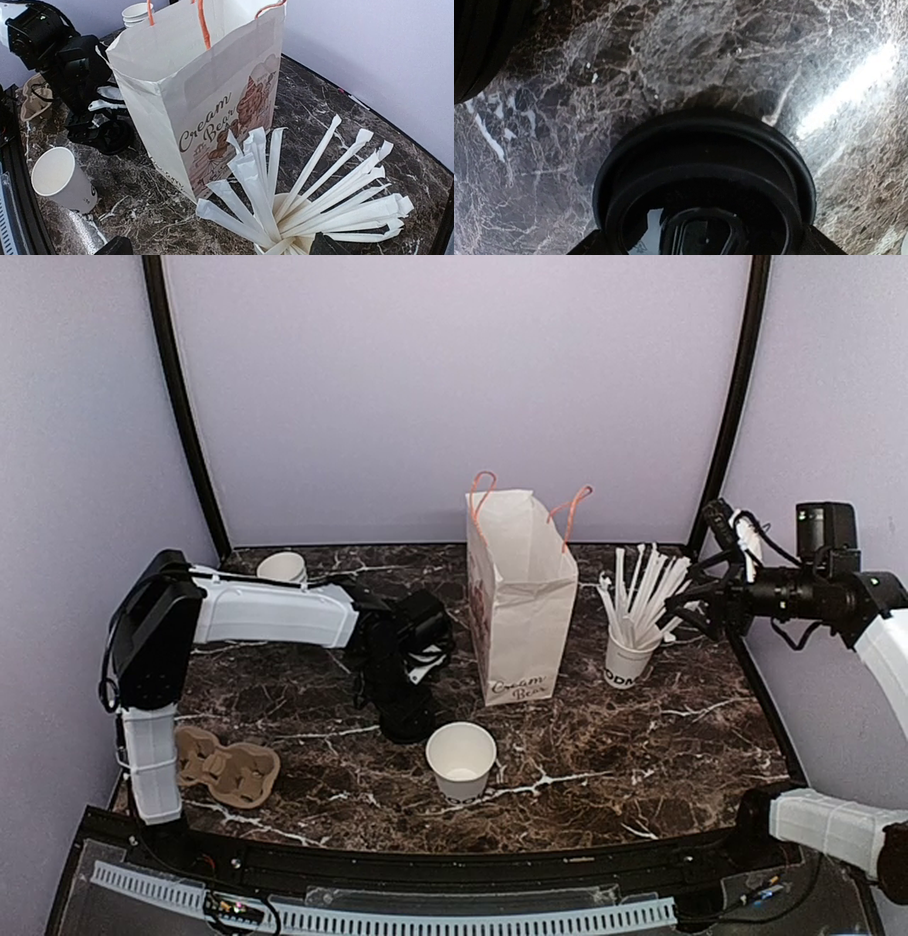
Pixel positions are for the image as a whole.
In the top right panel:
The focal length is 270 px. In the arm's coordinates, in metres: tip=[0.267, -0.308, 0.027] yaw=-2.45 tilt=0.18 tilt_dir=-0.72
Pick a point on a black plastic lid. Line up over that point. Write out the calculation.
Black plastic lid: at (704, 199)
Where the gripper would land: (704, 244)
Error right in the picture ≈ 0.000 m
Error up in the picture ≈ 0.027 m
Picture right, in the arm's axes = (cos(yaw), sin(yaw)) = (cos(-2.45), sin(-2.45)) = (-0.770, -0.638)
Picture up, in the arm's axes = (-sin(yaw), cos(yaw)) = (0.638, -0.770)
Move = error right * picture right + error up * picture up = 0.000 * (-0.770, -0.638) + 0.027 * (0.638, -0.770) = (0.017, -0.021) m
Target = tip + move = (0.267, -0.308) + (0.017, -0.021) = (0.284, -0.329) m
Distance to move = sqrt(0.017^2 + (-0.021)^2) = 0.027 m
Lined up before the move (within 0.02 m)? 0.027 >= 0.02, so no
